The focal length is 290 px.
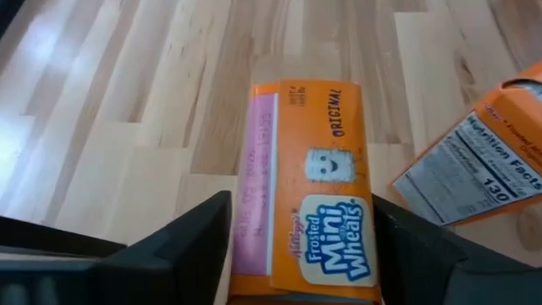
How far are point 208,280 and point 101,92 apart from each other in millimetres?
249

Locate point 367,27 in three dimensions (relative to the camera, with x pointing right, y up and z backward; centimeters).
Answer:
(9.2, 12.0, -27.4)

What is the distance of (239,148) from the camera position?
229mm

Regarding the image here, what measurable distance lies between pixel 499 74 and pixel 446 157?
0.549 ft

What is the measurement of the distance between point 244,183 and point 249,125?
19 mm

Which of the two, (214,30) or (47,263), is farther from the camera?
(214,30)

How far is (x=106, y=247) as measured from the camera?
0.582 feet

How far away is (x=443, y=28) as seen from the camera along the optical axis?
0.266 metres

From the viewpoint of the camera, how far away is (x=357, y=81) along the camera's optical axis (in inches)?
9.75

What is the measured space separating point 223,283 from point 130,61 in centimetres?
22.3

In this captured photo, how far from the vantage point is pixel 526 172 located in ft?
0.331

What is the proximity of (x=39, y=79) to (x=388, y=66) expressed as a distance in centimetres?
33.1

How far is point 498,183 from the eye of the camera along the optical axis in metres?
0.114

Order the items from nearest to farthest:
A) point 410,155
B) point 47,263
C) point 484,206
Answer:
point 47,263 → point 484,206 → point 410,155

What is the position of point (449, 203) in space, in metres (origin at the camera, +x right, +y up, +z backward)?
(0.094, -0.027, -0.150)

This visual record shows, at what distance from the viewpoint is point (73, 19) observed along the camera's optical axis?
31.3 centimetres

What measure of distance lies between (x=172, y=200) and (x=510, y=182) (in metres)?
0.198

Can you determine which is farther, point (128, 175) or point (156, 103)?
point (156, 103)

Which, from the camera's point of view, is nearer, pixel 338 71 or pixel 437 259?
pixel 437 259

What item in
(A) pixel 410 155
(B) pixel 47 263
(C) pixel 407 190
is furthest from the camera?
(A) pixel 410 155

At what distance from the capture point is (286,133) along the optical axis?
8.4 cm

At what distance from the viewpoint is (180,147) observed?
0.233 meters

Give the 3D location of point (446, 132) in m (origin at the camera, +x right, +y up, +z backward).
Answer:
(0.079, 0.009, -0.128)
